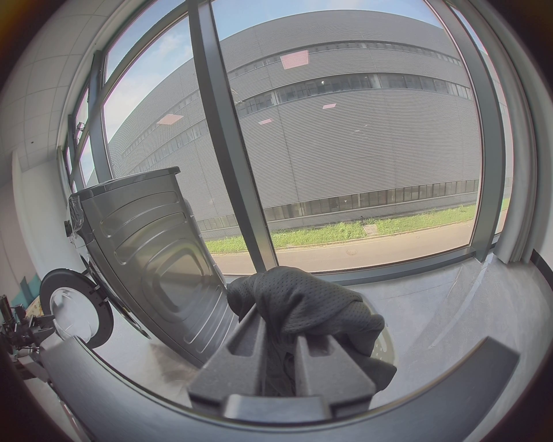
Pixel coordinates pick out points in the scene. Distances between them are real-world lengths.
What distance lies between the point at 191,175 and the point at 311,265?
3.063ft

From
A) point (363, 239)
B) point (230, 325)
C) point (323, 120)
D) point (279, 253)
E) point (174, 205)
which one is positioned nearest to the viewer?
point (174, 205)

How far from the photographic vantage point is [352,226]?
76.9 cm

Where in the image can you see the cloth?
[304,304]

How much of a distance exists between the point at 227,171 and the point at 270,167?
0.222m

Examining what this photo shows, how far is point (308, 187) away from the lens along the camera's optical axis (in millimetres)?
733

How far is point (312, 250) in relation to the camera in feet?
2.897

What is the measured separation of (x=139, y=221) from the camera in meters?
0.360

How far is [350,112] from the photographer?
54.3 cm

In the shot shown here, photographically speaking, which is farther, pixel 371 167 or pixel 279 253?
pixel 279 253

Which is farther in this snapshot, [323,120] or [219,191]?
[219,191]

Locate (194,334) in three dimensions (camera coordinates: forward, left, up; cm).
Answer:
(45.0, 31.9, -44.1)

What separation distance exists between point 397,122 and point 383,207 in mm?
438

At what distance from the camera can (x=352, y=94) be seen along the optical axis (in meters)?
0.504

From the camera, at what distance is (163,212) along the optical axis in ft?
1.490

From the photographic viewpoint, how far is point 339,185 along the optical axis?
2.290 ft

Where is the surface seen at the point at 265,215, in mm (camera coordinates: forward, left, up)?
(846, 58, 32)

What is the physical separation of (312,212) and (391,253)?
22.86 inches
